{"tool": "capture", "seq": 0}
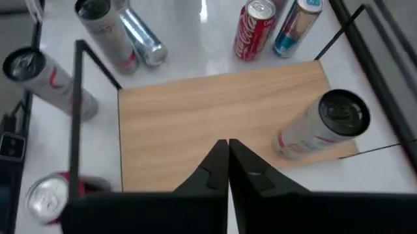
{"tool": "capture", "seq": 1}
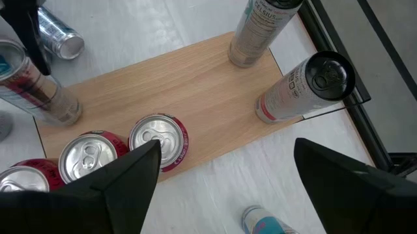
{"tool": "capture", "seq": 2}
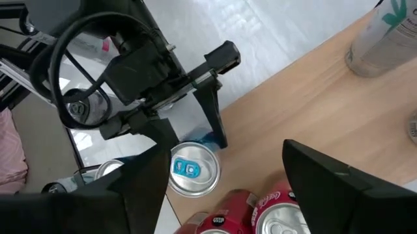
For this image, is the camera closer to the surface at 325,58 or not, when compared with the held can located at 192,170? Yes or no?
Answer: No
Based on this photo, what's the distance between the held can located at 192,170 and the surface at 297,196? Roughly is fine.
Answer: Approximately 111 mm
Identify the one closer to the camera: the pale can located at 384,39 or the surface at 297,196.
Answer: The surface at 297,196
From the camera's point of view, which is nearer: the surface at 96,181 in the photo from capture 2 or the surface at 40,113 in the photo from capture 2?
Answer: The surface at 96,181 in the photo from capture 2
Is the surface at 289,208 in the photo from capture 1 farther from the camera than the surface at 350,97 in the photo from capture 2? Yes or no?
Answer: Yes
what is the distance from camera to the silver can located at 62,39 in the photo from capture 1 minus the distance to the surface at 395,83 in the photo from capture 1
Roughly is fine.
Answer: Approximately -1084 mm
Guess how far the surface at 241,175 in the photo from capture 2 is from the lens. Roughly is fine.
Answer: Approximately 310 mm
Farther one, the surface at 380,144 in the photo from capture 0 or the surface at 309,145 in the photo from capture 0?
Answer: The surface at 380,144 in the photo from capture 0
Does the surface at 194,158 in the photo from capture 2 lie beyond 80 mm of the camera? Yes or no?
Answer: Yes
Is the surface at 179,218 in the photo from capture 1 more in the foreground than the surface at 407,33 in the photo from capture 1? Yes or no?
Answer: Yes
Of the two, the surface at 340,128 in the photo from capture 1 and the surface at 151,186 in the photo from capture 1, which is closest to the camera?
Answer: The surface at 151,186 in the photo from capture 1
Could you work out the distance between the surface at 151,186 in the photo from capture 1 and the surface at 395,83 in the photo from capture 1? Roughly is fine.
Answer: Approximately 1883 mm
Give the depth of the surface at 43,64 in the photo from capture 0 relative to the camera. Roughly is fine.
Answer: Approximately 285 mm
